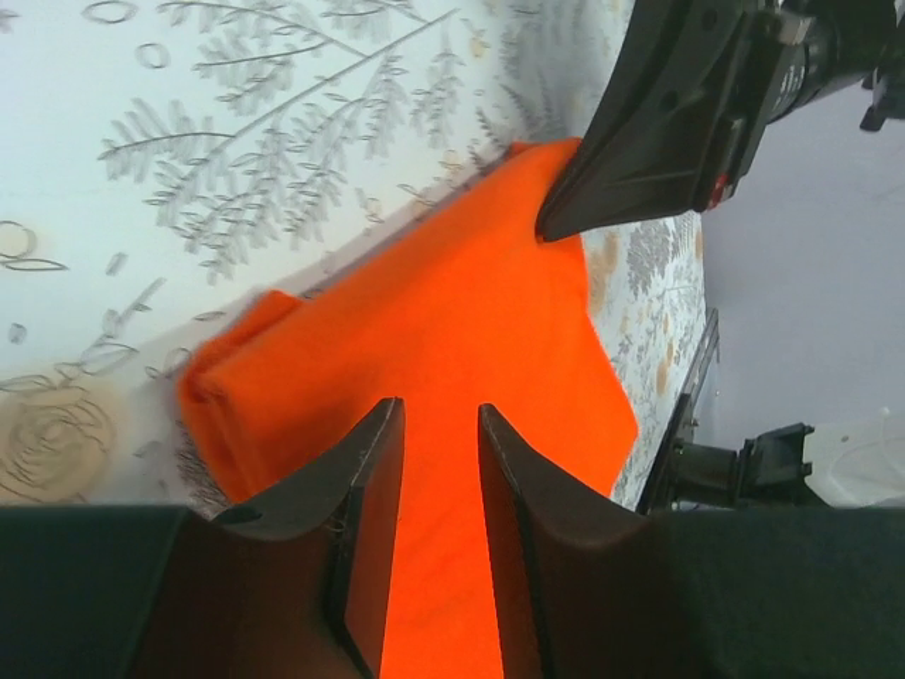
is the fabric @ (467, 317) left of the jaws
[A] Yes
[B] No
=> B
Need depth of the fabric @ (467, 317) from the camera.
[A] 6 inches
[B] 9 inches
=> B
